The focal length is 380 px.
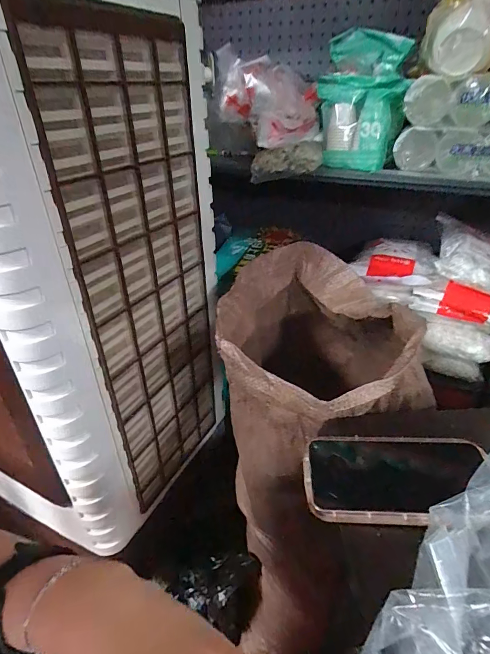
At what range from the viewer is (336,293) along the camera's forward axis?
65.1cm

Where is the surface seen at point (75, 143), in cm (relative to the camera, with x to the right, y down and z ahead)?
(-18.7, -20.3, 41.5)

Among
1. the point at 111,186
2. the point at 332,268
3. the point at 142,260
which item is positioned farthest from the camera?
the point at 332,268

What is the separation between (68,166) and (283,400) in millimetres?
353

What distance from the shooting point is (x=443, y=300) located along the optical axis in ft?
2.59

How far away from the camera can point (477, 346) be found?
2.555ft

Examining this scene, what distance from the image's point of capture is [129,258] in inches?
20.88

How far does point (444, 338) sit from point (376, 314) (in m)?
0.35

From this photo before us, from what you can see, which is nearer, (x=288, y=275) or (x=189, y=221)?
(x=189, y=221)

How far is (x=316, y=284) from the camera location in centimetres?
69.4

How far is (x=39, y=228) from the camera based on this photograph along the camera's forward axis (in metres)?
0.40

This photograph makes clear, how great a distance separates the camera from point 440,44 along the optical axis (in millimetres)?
612

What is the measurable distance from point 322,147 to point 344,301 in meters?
0.34

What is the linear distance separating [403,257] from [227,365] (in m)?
0.57

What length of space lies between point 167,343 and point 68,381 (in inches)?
7.89

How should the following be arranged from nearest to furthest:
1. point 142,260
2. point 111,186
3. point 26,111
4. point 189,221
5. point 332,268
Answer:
point 26,111
point 111,186
point 142,260
point 189,221
point 332,268

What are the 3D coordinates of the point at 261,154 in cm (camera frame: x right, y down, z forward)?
(3.1, -32.6, 71.0)

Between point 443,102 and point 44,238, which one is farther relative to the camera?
point 443,102

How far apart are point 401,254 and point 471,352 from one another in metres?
0.26

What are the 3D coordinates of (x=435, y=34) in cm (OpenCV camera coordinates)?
(31.1, -47.8, 61.2)

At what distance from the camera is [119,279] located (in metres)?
0.53

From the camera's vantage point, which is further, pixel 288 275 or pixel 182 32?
pixel 288 275

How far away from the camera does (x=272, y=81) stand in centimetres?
78.2
